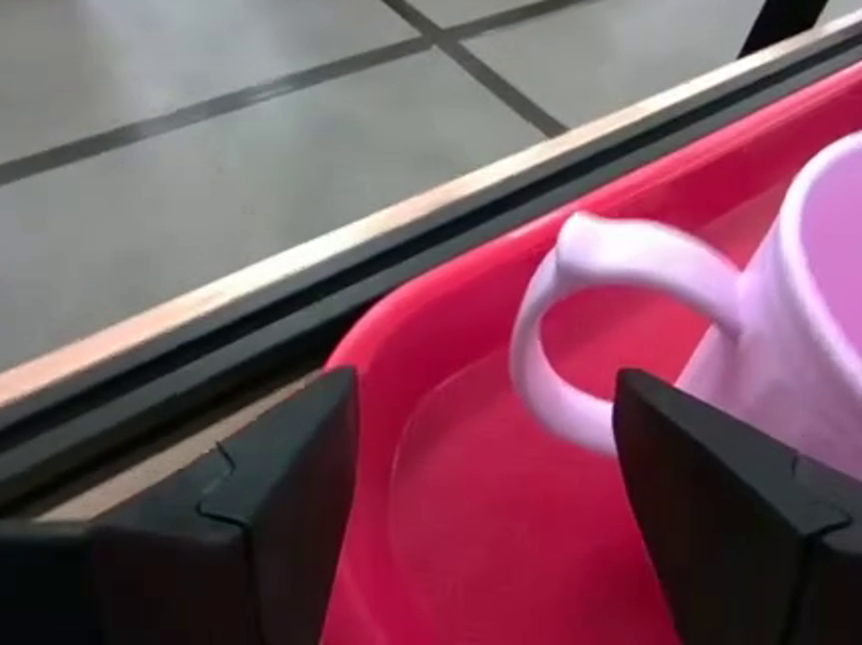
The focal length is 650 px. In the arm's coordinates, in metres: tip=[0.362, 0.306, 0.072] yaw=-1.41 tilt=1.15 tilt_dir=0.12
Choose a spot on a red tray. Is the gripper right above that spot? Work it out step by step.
Red tray: pixel (494, 557)
Spot straight below the gripper: (461, 555)
Gap right in the image ≈ 0.008 m
Gap up in the image ≈ 0.000 m
Image right, in the arm's axes = (cos(yaw), sin(yaw)) = (cos(-1.41), sin(-1.41)) = (0.160, -0.987)
Image up, in the arm's axes = (-sin(yaw), cos(yaw)) = (0.987, 0.160)
Move = gap right · image right + gap up · image up = 0.008 · (0.160, -0.987) + 0.000 · (0.987, 0.160) = (0.001, -0.008) m
New position = tip + move = (0.362, 0.306) + (0.001, -0.008) = (0.363, 0.298) m
Distance to move = √(0.001² + (-0.008)²) = 0.008 m
Lined up (within 0.02 m)? 0.008 < 0.02, so yes
